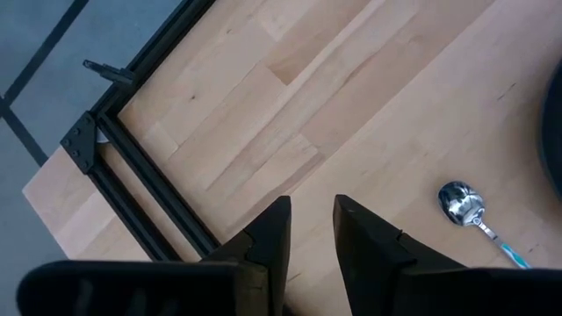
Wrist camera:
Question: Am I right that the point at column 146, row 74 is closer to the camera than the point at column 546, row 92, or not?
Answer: No.

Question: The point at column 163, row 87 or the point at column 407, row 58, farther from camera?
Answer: point at column 163, row 87

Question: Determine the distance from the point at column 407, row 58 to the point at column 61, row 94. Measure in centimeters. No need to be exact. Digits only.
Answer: 175

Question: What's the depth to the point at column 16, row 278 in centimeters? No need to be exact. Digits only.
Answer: 149

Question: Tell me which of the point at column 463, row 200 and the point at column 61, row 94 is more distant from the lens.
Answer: point at column 61, row 94

